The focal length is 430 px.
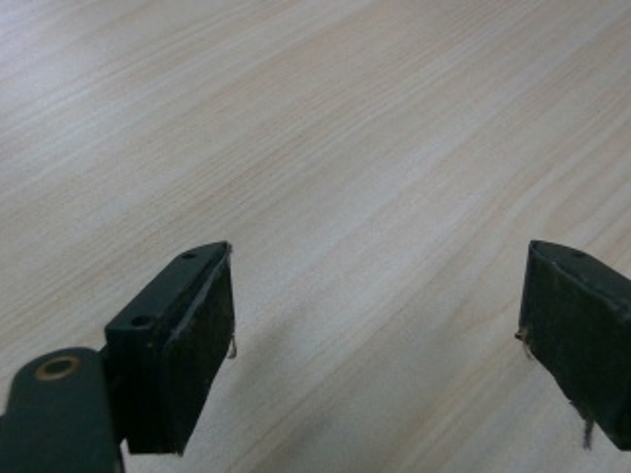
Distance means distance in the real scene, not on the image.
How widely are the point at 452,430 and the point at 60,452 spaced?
0.090m

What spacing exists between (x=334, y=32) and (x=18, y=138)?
5.01 inches

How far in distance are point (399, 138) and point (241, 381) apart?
9.8cm

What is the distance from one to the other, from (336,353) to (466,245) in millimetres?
54

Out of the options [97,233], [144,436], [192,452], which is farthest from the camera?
[97,233]

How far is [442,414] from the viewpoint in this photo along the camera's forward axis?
0.360 feet

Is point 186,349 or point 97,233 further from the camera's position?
point 97,233

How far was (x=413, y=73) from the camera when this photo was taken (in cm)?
17.0

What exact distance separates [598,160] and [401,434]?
12.0 centimetres

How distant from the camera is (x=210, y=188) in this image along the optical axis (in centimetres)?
14.5

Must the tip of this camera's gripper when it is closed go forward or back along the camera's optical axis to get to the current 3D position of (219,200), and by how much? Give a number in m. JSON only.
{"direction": "forward", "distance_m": 0.031}

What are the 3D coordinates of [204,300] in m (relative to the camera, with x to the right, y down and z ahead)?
(-0.020, 0.012, 0.080)

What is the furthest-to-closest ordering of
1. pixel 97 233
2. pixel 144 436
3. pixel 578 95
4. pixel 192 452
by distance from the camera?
1. pixel 578 95
2. pixel 97 233
3. pixel 192 452
4. pixel 144 436

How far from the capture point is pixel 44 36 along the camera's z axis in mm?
182

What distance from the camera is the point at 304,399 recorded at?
11.3 centimetres

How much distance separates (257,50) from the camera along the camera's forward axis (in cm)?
17.7

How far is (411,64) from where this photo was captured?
17.3 cm

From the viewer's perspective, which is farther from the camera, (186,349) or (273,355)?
(273,355)

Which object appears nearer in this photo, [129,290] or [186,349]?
[186,349]

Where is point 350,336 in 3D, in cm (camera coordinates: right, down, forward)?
(1.0, 2.8, 12.0)

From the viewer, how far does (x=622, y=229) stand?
13.5 centimetres

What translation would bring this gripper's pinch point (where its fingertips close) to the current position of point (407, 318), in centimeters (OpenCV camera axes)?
(0.9, 1.7, 1.1)

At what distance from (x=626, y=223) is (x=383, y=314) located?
8.9 cm

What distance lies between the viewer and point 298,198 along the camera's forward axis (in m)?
0.142

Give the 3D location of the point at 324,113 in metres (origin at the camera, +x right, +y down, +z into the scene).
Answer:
(0.004, -0.046, 0.161)

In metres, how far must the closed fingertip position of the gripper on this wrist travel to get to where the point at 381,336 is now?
0.023

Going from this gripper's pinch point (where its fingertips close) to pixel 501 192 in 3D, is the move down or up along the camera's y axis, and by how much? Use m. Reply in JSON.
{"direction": "up", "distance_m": 0.022}
